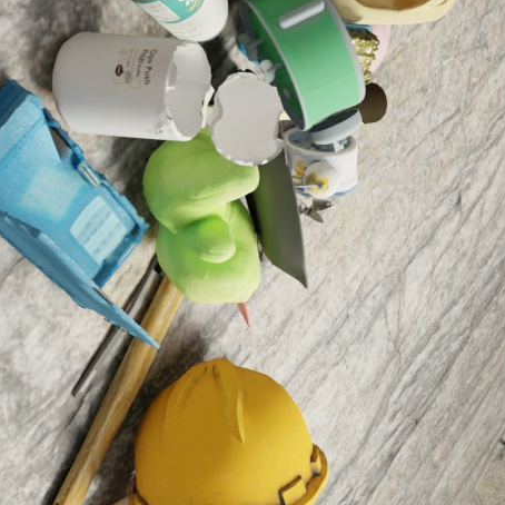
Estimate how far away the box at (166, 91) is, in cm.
76.5
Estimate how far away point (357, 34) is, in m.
0.946
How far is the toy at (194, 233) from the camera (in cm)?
90.5
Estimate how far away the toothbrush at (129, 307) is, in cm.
96.1
